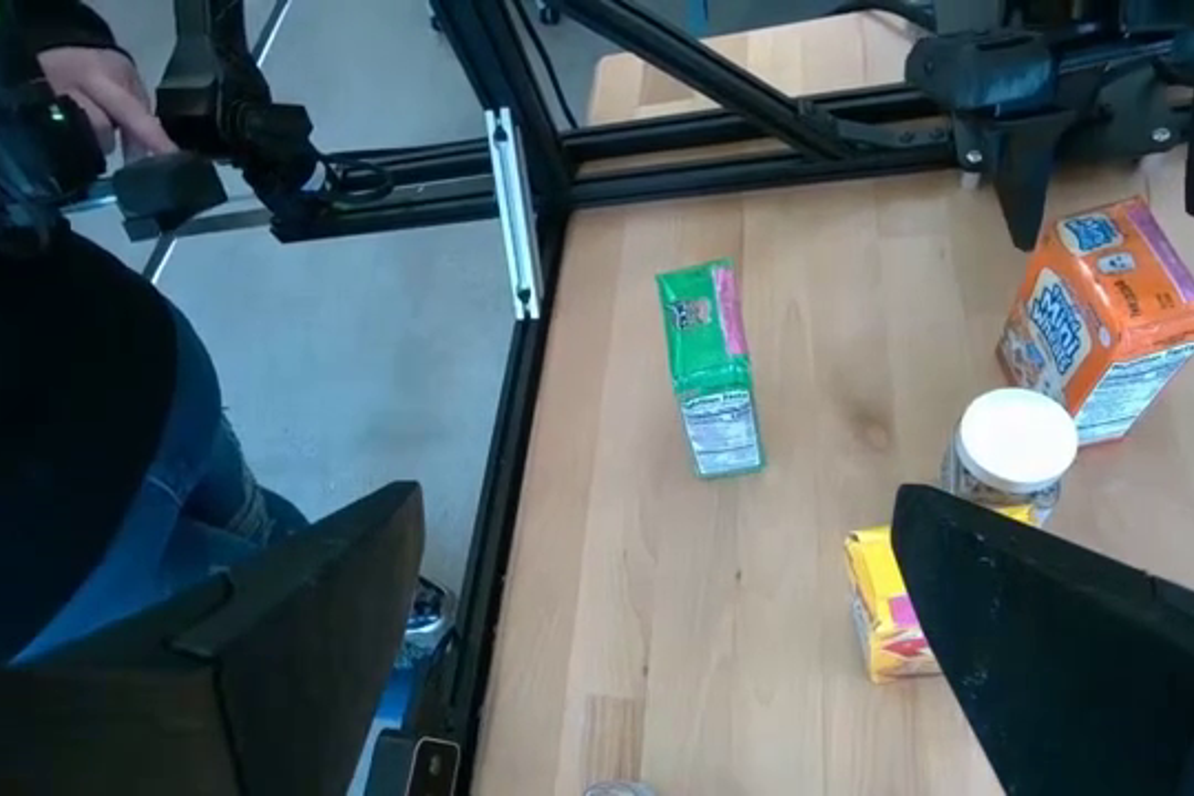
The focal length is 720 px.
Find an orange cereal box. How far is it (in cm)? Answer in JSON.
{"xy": [1111, 323], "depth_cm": 30.4}
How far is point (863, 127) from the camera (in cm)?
50.9
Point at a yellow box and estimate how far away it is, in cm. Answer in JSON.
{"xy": [898, 655], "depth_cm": 32.0}
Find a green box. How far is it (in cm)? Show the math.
Pixel: (713, 379)
Opposite edges: (671, 375), (747, 364)
Size in the image = √((747 − 671)² + (375 − 364)²) = 77 px
Real size ≈ 3.7 cm
Distance from the camera = focal length × real size ÷ size in the image = 720 × 3.7 ÷ 77 = 34.6 cm
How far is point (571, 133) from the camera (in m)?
0.607
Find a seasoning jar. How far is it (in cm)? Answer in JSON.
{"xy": [1011, 452], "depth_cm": 30.2}
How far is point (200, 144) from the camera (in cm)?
56.1
